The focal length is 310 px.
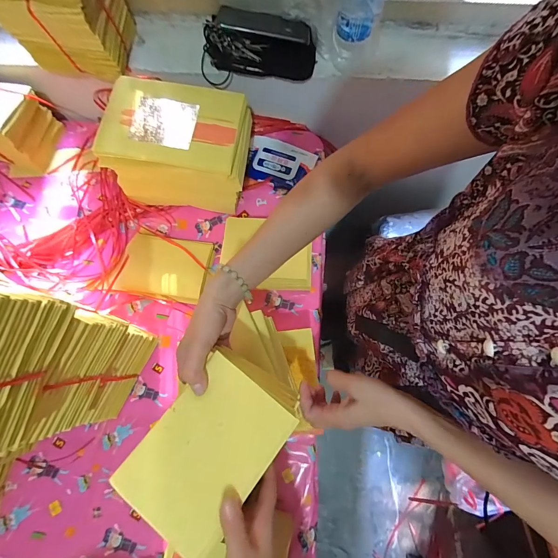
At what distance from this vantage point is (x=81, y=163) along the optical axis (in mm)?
699

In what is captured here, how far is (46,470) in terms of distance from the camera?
561 mm

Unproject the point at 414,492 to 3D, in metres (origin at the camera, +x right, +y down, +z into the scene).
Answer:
(0.525, 0.828, 1.203)

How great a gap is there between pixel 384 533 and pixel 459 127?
143.1 cm

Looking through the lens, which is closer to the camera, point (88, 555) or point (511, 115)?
point (511, 115)

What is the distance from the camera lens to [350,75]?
1.926 feet

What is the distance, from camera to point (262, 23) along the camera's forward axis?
23.70 inches

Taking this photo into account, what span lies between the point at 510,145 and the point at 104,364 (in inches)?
21.40

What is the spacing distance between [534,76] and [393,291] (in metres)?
0.298

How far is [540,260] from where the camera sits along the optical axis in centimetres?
19.2

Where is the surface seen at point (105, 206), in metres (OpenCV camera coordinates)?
(-0.377, -0.158, 0.674)

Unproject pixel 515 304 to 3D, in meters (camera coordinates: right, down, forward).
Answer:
(0.159, 0.017, 0.208)

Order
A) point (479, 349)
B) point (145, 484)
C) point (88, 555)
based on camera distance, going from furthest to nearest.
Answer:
point (88, 555) > point (145, 484) > point (479, 349)

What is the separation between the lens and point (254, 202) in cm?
68.1

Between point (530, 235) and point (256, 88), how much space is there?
0.593 meters

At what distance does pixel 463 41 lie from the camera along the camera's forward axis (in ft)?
1.945

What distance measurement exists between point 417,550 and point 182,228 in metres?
1.389

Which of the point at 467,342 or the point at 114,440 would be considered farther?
the point at 114,440

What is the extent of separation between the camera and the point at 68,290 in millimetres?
637

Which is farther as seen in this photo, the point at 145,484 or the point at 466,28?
the point at 466,28

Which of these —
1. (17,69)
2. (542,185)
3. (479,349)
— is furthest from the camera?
(17,69)

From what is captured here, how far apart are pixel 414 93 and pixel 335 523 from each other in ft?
4.648

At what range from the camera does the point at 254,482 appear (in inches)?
12.07
